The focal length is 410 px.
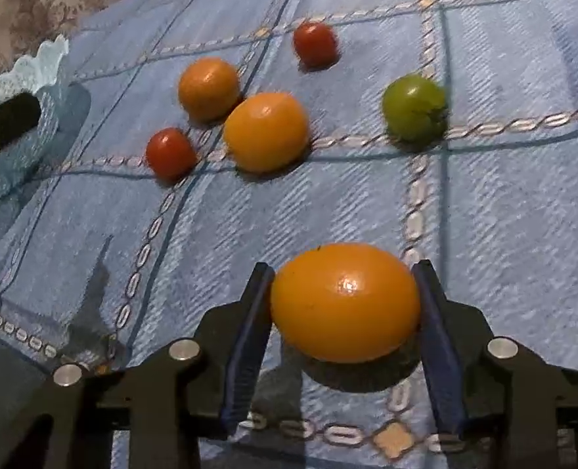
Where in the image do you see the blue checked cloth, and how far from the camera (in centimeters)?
(576, 195), 12.4 centimeters

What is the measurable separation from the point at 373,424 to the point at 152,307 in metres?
0.11

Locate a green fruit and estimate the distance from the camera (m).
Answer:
(414,106), 0.155 m

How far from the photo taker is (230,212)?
7.46 inches

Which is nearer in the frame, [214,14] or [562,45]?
[562,45]

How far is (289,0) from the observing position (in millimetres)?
300

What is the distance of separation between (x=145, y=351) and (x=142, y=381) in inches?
3.87

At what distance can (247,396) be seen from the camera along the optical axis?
0.09m

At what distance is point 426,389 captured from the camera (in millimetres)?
117

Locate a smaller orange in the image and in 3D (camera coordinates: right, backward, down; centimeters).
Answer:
[209, 88], at (-4.7, -22.0, -8.2)

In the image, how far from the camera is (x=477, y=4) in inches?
8.29

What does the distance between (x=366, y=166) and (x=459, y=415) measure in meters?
0.13

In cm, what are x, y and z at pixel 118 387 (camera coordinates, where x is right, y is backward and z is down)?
(-3.6, -7.6, 3.3)

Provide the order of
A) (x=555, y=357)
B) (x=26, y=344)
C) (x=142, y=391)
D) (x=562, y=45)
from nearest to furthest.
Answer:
(x=142, y=391) < (x=555, y=357) < (x=562, y=45) < (x=26, y=344)

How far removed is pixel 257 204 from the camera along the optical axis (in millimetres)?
186

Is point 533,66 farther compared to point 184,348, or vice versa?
point 533,66

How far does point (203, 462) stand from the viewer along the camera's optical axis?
128mm

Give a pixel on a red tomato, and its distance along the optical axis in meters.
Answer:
[170,154], 0.208 meters

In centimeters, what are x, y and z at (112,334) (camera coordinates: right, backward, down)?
(-8.3, -17.5, 4.9)

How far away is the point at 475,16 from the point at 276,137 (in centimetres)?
15.4

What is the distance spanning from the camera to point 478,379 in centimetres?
7.1
